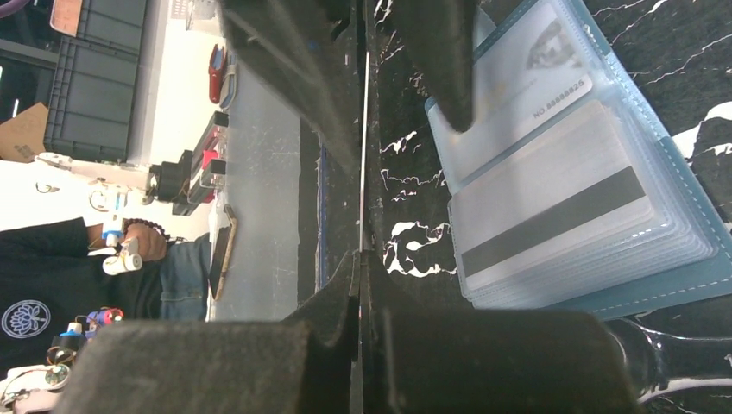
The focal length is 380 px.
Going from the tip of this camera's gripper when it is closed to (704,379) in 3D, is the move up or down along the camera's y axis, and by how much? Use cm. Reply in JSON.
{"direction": "down", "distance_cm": 3.8}

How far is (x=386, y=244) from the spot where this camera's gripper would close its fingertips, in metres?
0.136

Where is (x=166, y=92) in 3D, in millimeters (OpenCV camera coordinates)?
(-1187, -700, 2198)

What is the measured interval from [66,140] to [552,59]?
2317 mm

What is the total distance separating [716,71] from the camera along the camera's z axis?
132mm

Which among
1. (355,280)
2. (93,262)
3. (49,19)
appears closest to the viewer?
(355,280)

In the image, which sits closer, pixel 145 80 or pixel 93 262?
pixel 93 262

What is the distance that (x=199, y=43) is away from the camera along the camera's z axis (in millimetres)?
2346

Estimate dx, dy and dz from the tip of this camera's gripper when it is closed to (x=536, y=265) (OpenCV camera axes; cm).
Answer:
(7.3, 0.4, 0.6)

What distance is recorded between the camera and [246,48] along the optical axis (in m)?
0.160

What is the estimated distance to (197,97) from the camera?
7.487 ft

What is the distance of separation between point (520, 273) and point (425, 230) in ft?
0.304

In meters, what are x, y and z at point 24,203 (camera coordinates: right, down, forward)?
(-1.541, -0.035, 1.667)

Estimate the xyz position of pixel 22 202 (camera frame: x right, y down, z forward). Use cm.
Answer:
(-154.6, -3.9, 166.5)

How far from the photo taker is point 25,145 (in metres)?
1.927

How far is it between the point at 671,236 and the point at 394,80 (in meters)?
0.225

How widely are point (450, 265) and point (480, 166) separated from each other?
65 millimetres

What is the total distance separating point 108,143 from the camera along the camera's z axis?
1.958 m

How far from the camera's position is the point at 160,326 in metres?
0.033

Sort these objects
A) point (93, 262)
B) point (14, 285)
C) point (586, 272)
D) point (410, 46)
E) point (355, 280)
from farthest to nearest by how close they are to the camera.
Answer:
point (93, 262)
point (14, 285)
point (410, 46)
point (586, 272)
point (355, 280)

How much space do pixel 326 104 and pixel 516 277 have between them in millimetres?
109

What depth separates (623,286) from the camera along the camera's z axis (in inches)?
5.43

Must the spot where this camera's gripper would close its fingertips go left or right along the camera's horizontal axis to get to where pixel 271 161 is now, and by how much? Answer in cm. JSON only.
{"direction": "left", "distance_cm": 13.3}

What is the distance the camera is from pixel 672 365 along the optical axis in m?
0.131

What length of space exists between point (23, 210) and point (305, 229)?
1.929 meters

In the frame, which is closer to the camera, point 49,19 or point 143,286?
point 143,286
